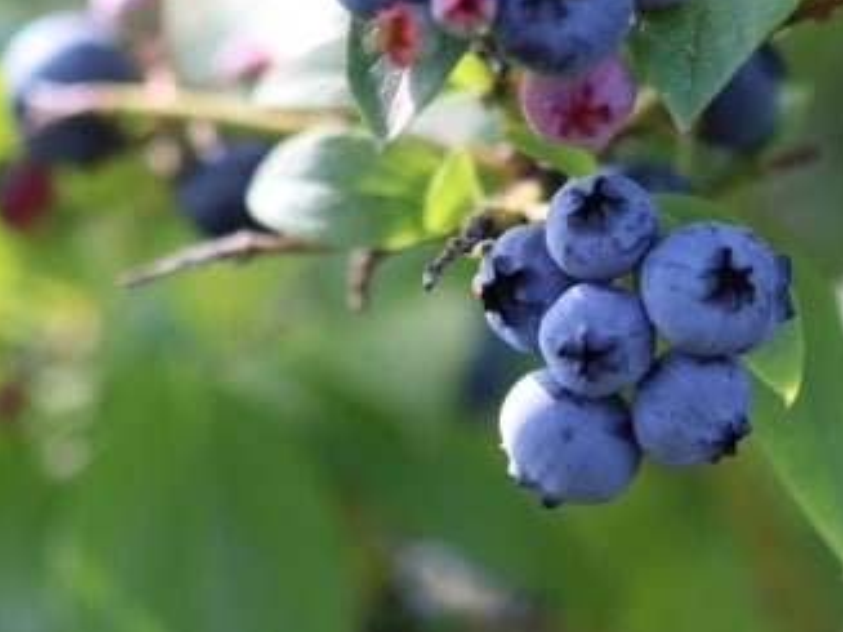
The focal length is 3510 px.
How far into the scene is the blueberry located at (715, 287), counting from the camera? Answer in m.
The depth is 0.310 meters.
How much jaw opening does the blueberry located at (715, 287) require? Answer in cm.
1.4 centimeters
